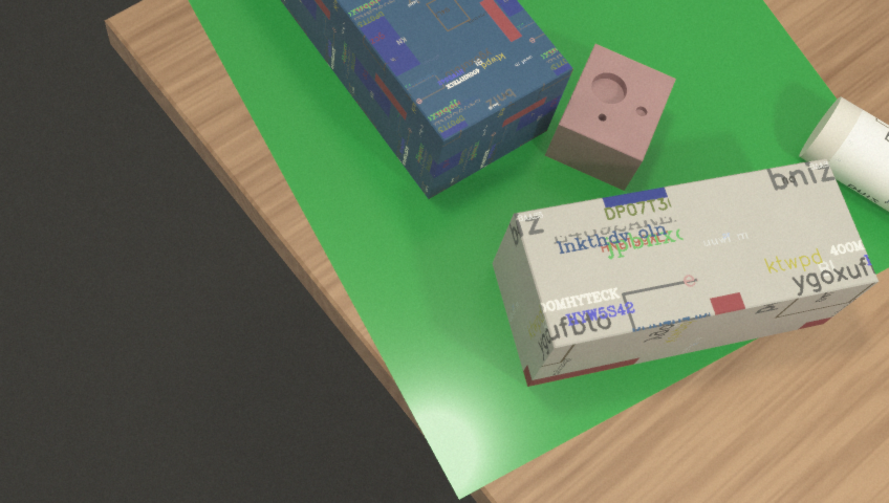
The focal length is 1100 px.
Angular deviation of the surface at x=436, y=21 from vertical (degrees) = 90 degrees
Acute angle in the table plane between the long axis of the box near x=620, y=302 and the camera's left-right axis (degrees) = 14 degrees
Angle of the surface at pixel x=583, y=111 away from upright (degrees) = 90 degrees
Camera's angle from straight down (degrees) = 25 degrees
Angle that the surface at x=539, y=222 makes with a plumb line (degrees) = 90 degrees
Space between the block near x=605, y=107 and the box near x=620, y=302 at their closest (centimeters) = 3 cm
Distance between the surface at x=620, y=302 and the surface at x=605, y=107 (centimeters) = 14 cm
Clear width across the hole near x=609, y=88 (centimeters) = 2 cm
